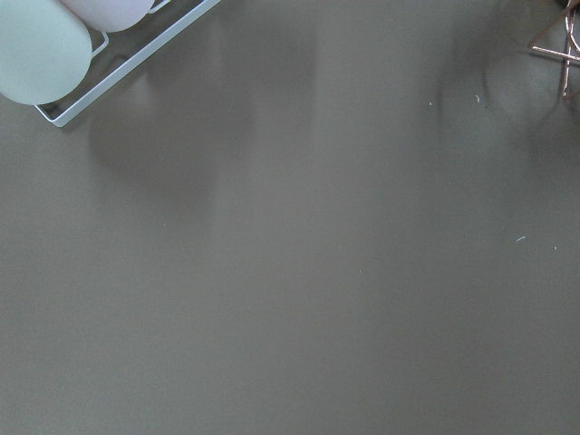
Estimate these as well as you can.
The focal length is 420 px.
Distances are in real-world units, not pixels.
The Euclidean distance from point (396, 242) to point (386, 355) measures 9.9 cm.
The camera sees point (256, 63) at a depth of 39.0 cm.
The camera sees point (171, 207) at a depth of 37.1 cm.
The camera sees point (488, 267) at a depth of 38.0 cm.
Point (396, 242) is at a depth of 37.8 cm.
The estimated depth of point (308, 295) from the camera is 36.8 cm.
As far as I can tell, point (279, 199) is 37.7 cm from the camera.
